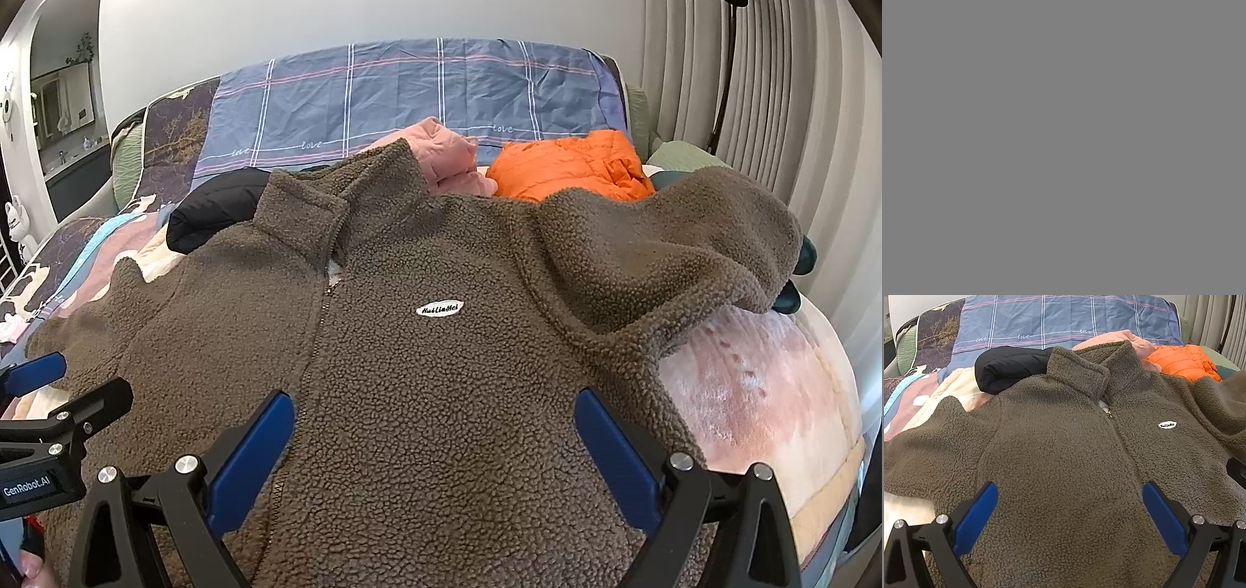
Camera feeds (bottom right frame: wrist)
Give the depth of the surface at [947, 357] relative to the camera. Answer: About 0.833 m.
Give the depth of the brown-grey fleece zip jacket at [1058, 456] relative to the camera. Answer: About 0.250 m.
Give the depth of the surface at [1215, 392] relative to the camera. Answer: About 0.265 m.
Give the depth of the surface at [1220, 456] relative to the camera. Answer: About 0.226 m.
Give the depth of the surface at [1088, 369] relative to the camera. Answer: About 0.345 m.
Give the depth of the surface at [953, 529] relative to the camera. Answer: About 0.065 m.
